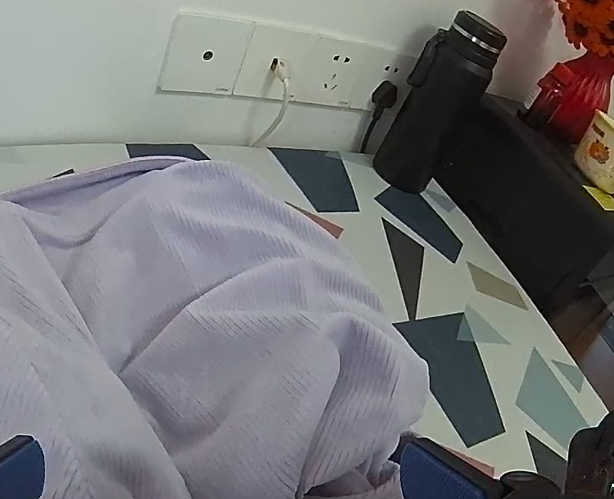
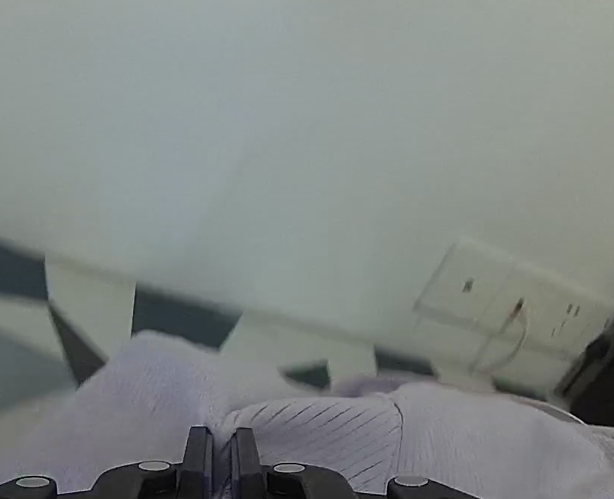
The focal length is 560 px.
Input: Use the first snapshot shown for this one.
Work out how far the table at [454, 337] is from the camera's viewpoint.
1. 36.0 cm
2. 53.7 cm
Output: 2
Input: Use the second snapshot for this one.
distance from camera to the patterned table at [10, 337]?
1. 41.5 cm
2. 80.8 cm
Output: 1
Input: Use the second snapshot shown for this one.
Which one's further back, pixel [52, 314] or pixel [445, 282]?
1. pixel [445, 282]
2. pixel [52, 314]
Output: 1
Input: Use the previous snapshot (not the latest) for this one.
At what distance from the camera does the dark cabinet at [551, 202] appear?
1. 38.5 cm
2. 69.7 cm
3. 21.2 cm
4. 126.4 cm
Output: 2
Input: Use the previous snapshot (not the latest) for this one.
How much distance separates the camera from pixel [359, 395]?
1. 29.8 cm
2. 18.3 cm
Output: 1
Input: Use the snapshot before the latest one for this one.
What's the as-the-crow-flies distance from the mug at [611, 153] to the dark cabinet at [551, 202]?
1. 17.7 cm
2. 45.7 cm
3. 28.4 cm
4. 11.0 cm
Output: 4
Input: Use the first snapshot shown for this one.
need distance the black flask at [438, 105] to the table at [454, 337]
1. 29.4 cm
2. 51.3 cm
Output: 1
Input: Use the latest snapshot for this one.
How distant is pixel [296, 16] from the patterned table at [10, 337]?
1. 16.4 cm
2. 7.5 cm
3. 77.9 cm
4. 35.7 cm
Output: 4
